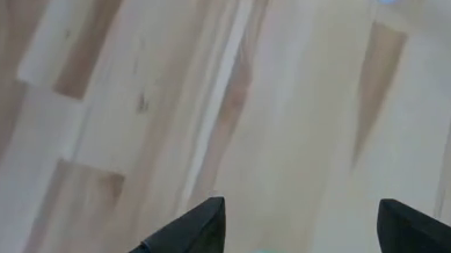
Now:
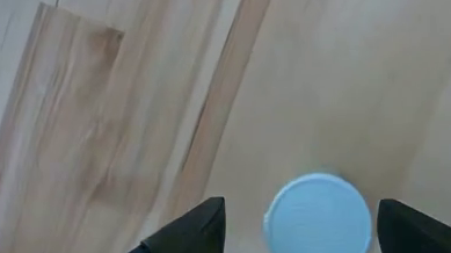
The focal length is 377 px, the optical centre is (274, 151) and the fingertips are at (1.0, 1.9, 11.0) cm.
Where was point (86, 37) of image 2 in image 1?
[97, 181]
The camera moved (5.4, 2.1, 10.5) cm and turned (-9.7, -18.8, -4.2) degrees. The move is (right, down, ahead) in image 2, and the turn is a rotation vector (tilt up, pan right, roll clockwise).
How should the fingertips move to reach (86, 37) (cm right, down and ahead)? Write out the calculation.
Same point in image 1: (97, 181)
Lens distortion: small
Without the rotation = (97, 181) rotated by (9.7, 18.8, 4.2) degrees = (233, 109)
Disparity in x = 233 - 86 = 147 px
Pixels from centre = 233 - 274 = -41 px
Depth = (focal length · move right - pixels from centre · move ahead) / disparity = (377 · 5.4 - (-41) · 10.5) / 147 = (2035.8 - (-430.5)) / 147 = 2466.3 / 147 = 16.8 cm
Right of the camera = (x - centre x) · depth / focal length = (86 - 274) · 16.8 / 377 = -8.4 cm
Down from the camera = (y - centre y) · depth / focal length = (37 - 151) · 16.8 / 377 = -5.1 cm
From the fingertips = (right, down, depth) - fingertips = (-8.4, -5.1, 16.8) - (1.0, 1.9, 11.0) = (-9.4, -7.0, 5.8) cm
Between the fingers? no
